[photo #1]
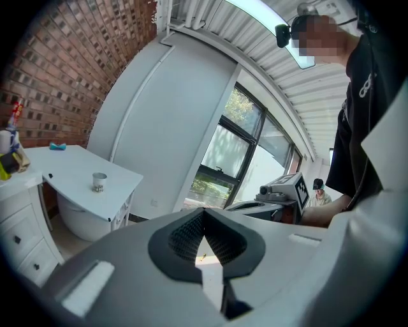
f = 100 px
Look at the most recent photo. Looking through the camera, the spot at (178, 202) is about 1.11 metres away.
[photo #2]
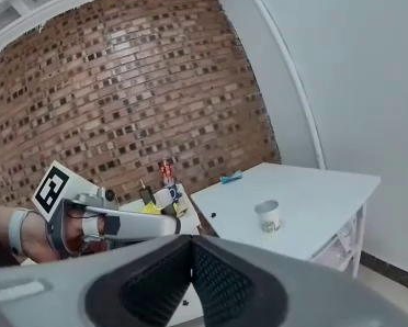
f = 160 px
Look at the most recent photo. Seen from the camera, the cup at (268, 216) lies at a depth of 0.47 metres.
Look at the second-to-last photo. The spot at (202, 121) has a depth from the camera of 1.09 metres.
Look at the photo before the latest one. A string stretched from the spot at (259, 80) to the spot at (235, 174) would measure 1.74 metres.
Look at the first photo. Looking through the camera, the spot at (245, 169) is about 1.71 metres away.
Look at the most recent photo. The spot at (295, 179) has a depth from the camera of 0.78 metres.
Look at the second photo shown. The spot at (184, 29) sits 1.05 metres from the camera.
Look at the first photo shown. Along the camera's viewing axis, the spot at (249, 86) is 1.41 metres out.
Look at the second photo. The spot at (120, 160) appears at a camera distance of 1.03 metres.
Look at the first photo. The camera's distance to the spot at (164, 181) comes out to 1.06 metres.
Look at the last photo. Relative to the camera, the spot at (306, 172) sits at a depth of 0.79 metres.
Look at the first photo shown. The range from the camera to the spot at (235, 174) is 1.73 metres.
